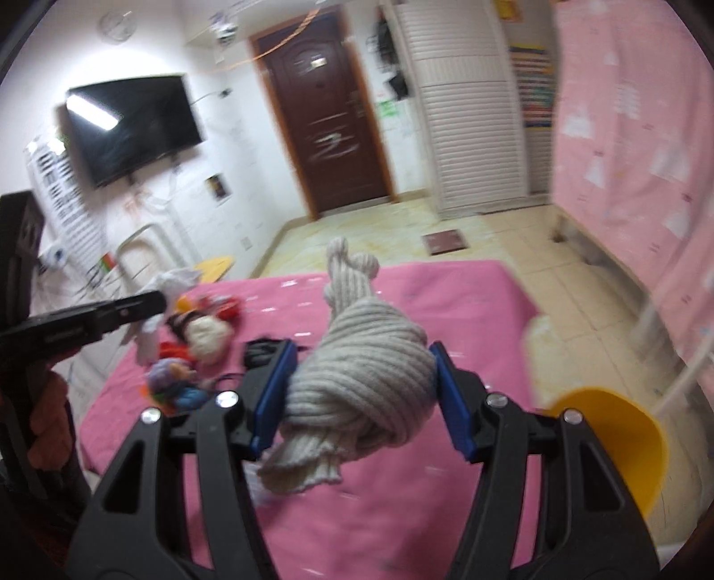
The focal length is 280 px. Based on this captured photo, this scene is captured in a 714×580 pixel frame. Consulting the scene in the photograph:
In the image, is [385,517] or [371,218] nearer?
[385,517]

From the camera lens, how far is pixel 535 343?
0.961 meters

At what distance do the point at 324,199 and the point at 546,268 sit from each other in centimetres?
208.0

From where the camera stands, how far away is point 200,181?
4.876ft

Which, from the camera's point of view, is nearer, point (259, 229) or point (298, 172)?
point (259, 229)

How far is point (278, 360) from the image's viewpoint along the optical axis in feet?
0.322

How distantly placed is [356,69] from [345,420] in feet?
8.356

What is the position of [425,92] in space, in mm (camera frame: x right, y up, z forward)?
(417, 1237, 1452)

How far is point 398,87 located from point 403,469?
1933 millimetres

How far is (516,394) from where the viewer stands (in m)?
0.170

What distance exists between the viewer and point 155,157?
1024 mm

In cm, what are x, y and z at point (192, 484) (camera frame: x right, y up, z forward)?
(-14.9, -17.8, 15.6)

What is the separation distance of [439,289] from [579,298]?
1.243 metres

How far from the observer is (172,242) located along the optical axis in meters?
1.212

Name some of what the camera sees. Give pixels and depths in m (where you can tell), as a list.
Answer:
- knotted beige knit sock [362, 384]: 0.083 m
- yellow bin [620, 442]
- black bag [261, 350]: 0.234 m

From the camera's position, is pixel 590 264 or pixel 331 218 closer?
pixel 590 264

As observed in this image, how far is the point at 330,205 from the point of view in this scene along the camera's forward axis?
8.748ft

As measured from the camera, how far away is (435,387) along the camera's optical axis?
96 mm
